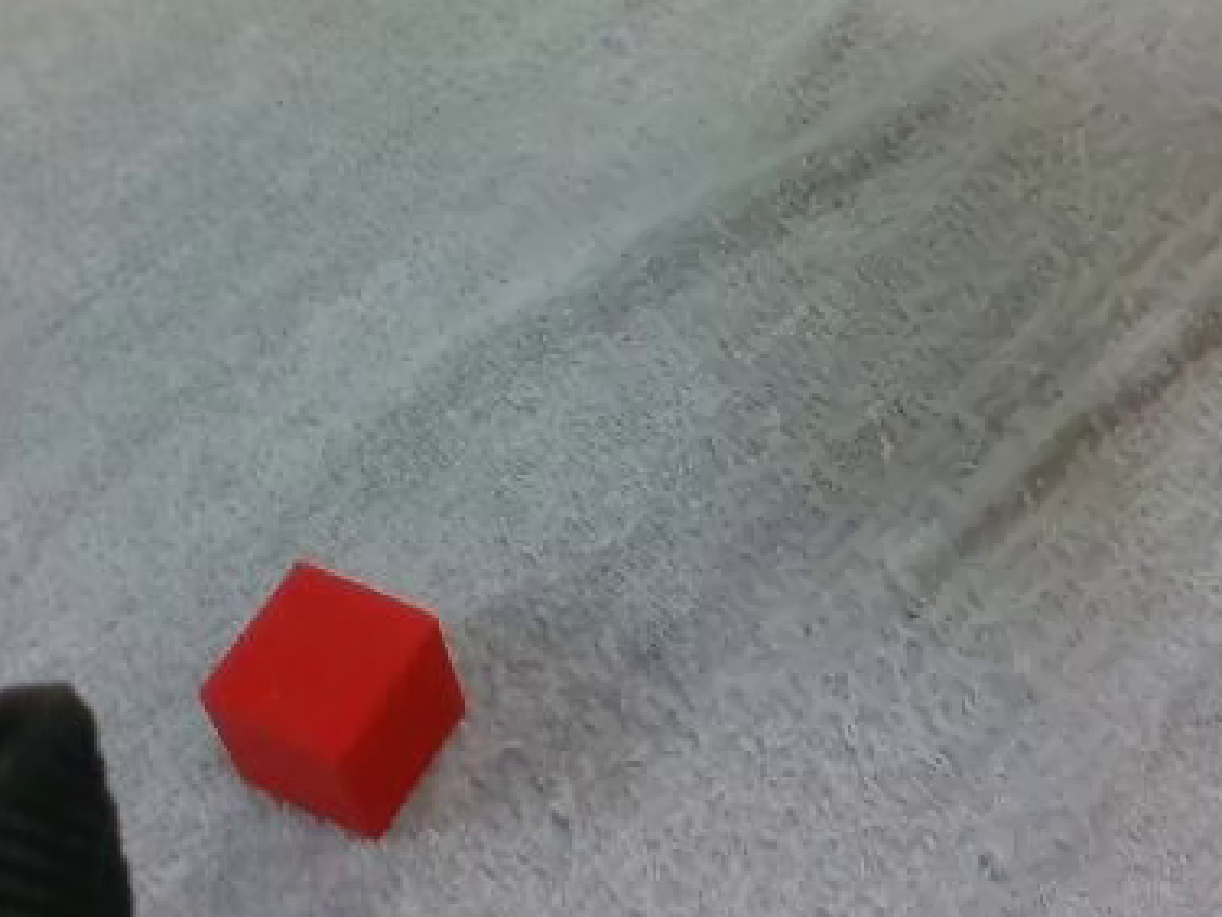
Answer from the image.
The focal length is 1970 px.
> For someone facing the lens head-on, which arm, right or left, could reach the red cube at pixel (336, 697) without crossing their body?
right
> Pulling the red cube at pixel (336, 697) to centre it in the picture: is the leading edge its right or left side?
right
